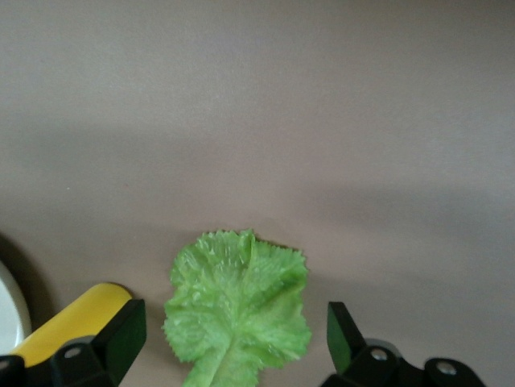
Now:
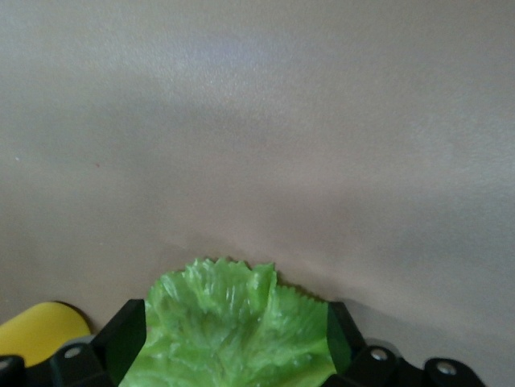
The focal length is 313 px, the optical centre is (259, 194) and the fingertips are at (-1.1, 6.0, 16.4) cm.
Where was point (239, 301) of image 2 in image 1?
[234, 256]
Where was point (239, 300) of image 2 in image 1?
[233, 255]
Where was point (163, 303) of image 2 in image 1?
[185, 266]
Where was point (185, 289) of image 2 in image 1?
[198, 253]
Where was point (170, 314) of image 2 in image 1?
[191, 272]
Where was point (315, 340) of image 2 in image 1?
[283, 271]
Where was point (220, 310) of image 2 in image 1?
[222, 263]
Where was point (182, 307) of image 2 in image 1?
[198, 266]
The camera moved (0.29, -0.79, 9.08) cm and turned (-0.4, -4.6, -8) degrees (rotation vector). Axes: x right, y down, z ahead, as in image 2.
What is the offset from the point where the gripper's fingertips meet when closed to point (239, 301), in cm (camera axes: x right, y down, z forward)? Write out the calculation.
Match in image 1: (234, 256)
Lens distortion: small
Corrected for the turn = (234, 256) rotated by (0.4, 4.6, 8) degrees = (251, 251)
Disparity in y = 251 - 301 = -50 px
Pixels from centre = 251 - 194 = 57 px
Depth = (focal length · move down - pixels from centre · move ahead) / disparity = (313 · (-0.79) - 57 · 9.08) / (-50) = (-247.27 - 517.56) / (-50) = -764.83 / (-50) = 15.3 cm
Right of the camera = (x - centre x) · depth / focal length = (239 - 259) · 15.3 / 313 = -1.0 cm
Down from the camera = (y - centre y) · depth / focal length = (301 - 194) · 15.3 / 313 = 5.2 cm
From the fingertips = (right, down, depth) - fingertips = (-1.0, 5.2, 15.3) - (-1.1, 6.0, 16.4) = (0.1, -0.8, -1.1) cm
Would the fingertips close on that exact spot? yes
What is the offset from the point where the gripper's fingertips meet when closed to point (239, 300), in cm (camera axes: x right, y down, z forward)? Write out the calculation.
Match in image 1: (233, 255)
Lens distortion: small
Corrected for the turn = (233, 255) rotated by (0.4, 4.6, 8) degrees = (250, 250)
Disparity in y = 250 - 300 = -50 px
Pixels from centre = 250 - 194 = 56 px
Depth = (focal length · move down - pixels from centre · move ahead) / disparity = (313 · (-0.79) - 56 · 9.08) / (-50) = (-247.27 - 508.48) / (-50) = -755.75 / (-50) = 15.1 cm
Right of the camera = (x - centre x) · depth / focal length = (239 - 259) · 15.1 / 313 = -1.0 cm
Down from the camera = (y - centre y) · depth / focal length = (300 - 194) · 15.1 / 313 = 5.1 cm
From the fingertips = (right, down, depth) - fingertips = (-1.0, 5.1, 15.1) - (-1.1, 6.0, 16.4) = (0.1, -0.9, -1.3) cm
Would the fingertips close on that exact spot? maybe
